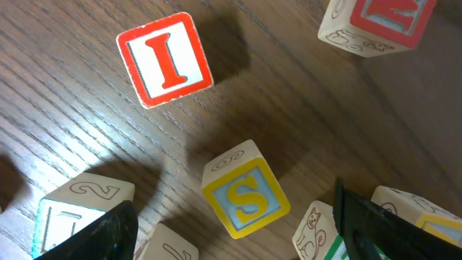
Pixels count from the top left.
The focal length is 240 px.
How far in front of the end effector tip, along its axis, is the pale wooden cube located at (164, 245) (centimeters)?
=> ~1.2cm
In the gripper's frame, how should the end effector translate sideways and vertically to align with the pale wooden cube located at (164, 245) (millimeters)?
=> 33mm to the left / 33mm down
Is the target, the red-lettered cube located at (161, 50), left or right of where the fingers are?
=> Left
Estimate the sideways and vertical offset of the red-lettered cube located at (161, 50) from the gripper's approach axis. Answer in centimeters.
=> 2.5cm to the left / 6.2cm up
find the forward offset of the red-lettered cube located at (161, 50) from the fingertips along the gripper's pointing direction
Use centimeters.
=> ~2.0cm
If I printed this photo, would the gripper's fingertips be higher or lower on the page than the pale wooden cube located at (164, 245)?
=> Higher
